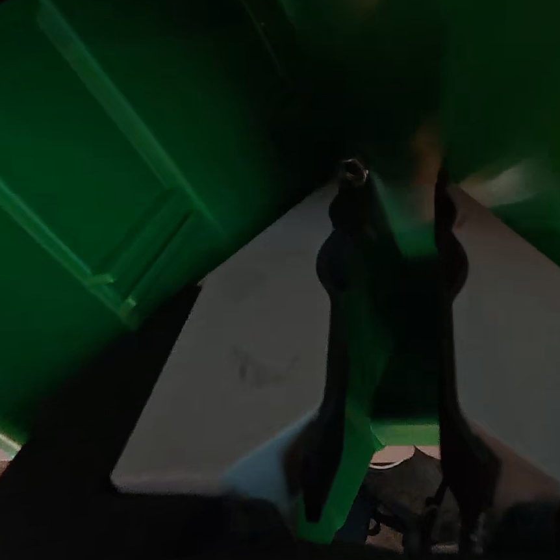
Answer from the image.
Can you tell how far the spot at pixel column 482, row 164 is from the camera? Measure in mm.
136 mm.
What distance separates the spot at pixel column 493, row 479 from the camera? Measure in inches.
2.7 in.
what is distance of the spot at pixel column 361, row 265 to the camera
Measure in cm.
15.8 cm.
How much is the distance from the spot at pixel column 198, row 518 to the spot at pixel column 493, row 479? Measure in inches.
1.5 in.
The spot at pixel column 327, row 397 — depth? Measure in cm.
7.5 cm.
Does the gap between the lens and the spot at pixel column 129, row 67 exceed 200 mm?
No.
